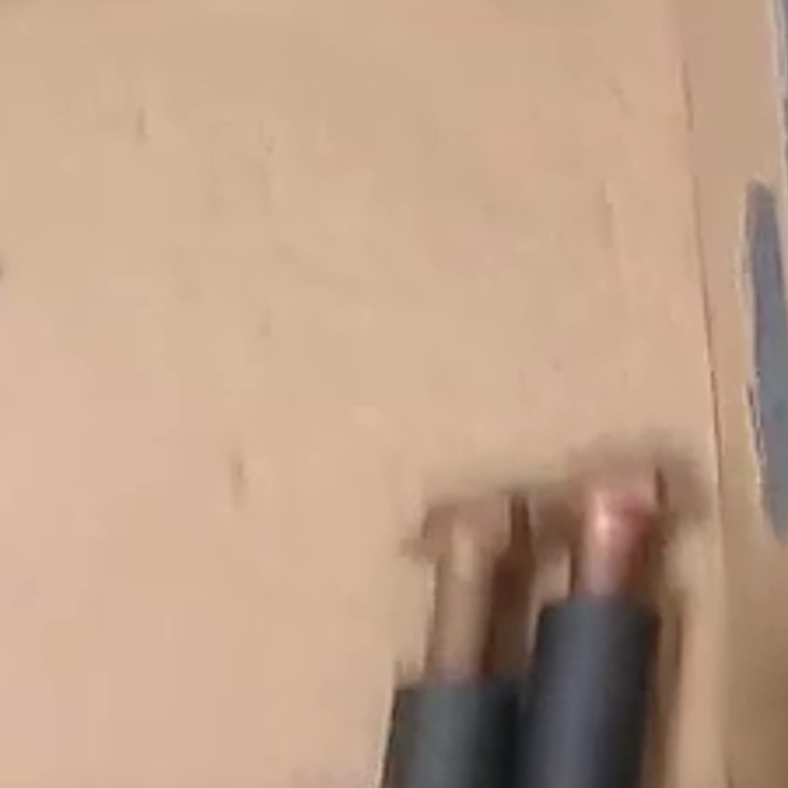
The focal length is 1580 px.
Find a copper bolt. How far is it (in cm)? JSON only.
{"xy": [467, 541], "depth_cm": 22.7}
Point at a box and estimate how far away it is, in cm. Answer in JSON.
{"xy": [281, 131], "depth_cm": 26.3}
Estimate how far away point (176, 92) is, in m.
0.265
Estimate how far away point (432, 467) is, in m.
0.246
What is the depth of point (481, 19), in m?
0.268
